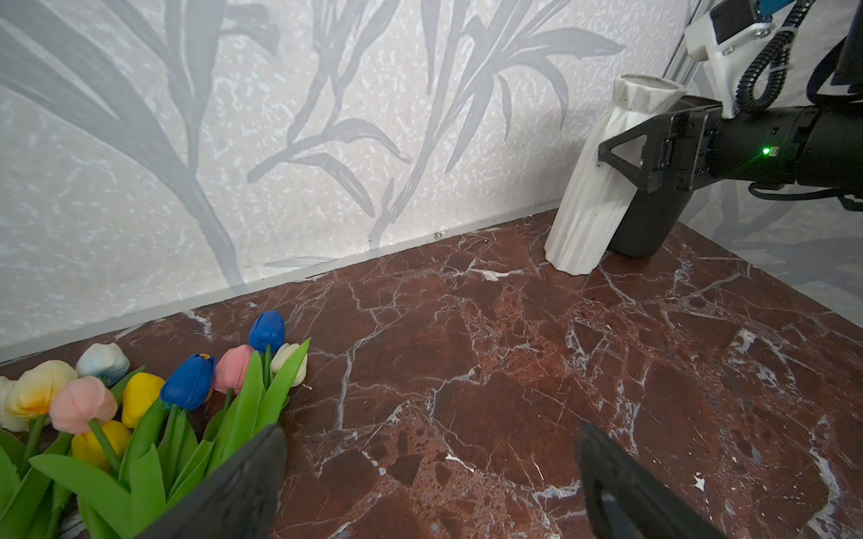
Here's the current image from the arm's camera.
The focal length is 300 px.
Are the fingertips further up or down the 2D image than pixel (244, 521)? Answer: up
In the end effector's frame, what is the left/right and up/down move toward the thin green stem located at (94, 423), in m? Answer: 0.263 m left and 0.122 m down
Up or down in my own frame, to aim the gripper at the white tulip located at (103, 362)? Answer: down
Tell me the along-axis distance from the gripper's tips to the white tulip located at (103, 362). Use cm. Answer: 16.7 cm
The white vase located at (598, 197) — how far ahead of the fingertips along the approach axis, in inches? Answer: 12.8 in
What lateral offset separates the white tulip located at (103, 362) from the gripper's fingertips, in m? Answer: 0.316 m left
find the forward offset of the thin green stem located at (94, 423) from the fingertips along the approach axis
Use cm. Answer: 10.4 cm
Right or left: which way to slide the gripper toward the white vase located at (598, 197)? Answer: right
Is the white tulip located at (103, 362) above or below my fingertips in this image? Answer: above
